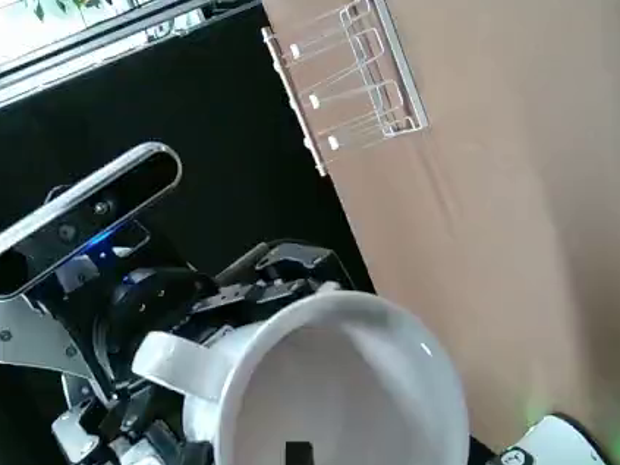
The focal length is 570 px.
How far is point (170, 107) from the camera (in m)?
1.330
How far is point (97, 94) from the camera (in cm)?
128.0
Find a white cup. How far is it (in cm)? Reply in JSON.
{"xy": [343, 373], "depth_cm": 19.4}
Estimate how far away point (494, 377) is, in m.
1.106
